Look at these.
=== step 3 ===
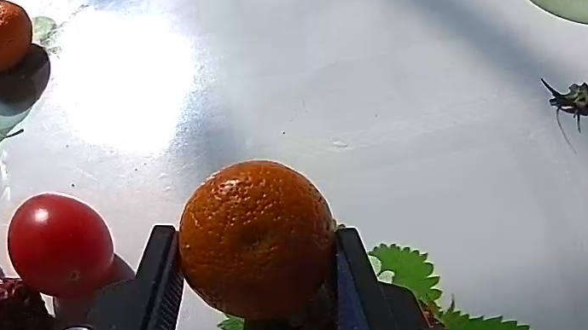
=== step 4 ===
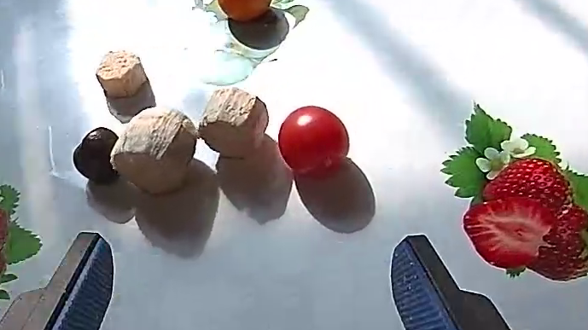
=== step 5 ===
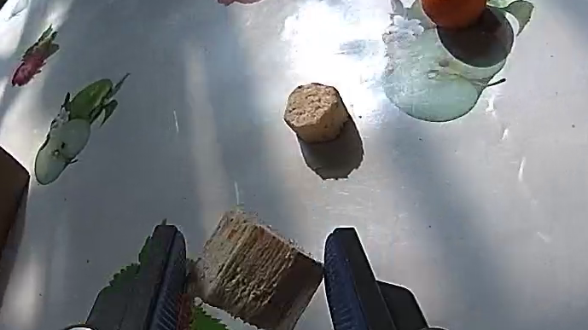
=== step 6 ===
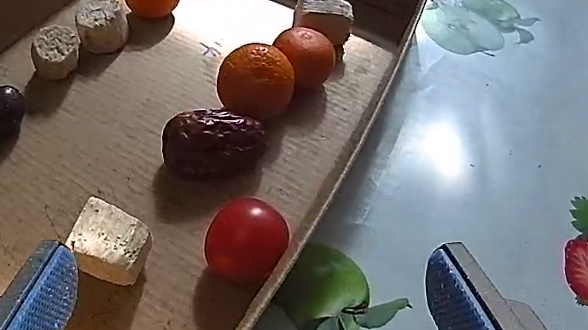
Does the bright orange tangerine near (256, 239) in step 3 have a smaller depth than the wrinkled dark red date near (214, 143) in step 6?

Yep

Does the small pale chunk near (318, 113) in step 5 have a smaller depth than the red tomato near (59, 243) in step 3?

Nope

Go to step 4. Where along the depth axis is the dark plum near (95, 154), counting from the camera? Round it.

Roughly 23 centimeters

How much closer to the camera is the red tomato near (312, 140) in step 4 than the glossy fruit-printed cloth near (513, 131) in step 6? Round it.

5 centimeters

